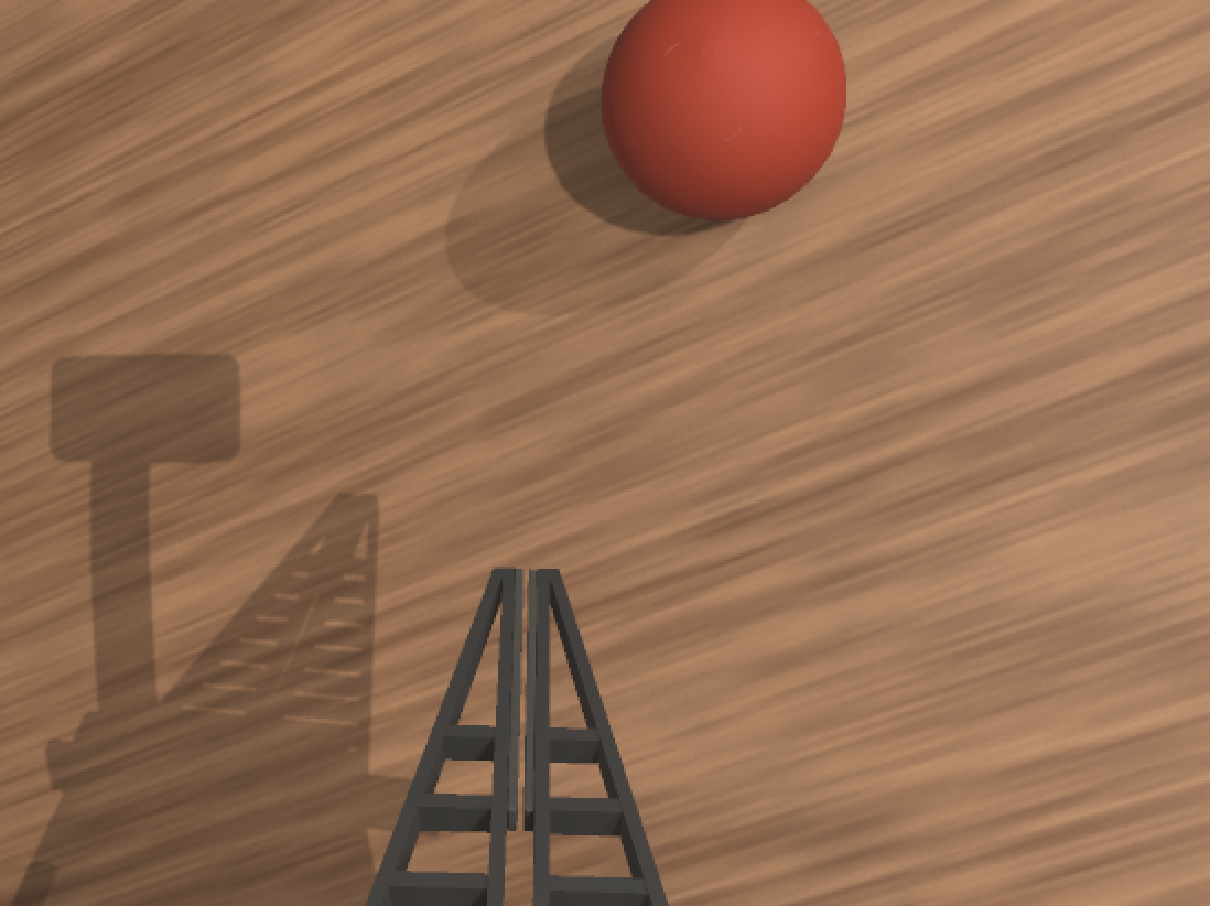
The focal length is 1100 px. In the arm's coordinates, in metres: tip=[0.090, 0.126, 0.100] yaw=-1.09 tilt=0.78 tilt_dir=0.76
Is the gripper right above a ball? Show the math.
Ball: pixel (724, 95)
Going straight down, the gripper lands at: (666, 556)
Error right in the image ≈ 0.020 m
Error up in the image ≈ 0.098 m
Image right, in the arm's axes = (cos(yaw), sin(yaw)) = (cos(-1.09), sin(-1.09)) = (0.462, -0.887)
Image up, in the arm's axes = (-sin(yaw), cos(yaw)) = (0.887, 0.462)
Move = error right * image right + error up * image up = 0.020 * (0.462, -0.887) + 0.098 * (0.887, 0.462) = (0.096, 0.028) m
Goal = tip + move = (0.090, 0.126) + (0.096, 0.028) = (0.186, 0.154) m
Distance to move = sqrt(0.096^2 + 0.028^2) = 0.100 m
Lined up (within 0.02 m)? 0.100 >= 0.02, so no
